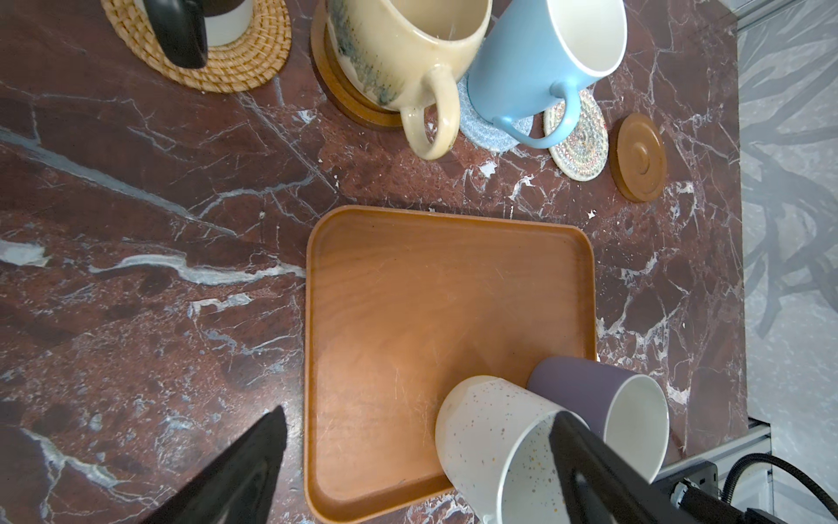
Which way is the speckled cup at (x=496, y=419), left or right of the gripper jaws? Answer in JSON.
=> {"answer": "right"}
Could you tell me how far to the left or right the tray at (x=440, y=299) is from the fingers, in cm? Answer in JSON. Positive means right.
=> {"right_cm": 2.3}
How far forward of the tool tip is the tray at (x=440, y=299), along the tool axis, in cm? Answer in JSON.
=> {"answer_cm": 16.2}
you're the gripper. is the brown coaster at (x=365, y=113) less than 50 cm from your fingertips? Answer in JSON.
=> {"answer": true}
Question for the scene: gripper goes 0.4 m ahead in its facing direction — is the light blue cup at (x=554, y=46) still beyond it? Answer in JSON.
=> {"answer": false}
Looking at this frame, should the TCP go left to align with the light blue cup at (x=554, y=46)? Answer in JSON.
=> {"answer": false}
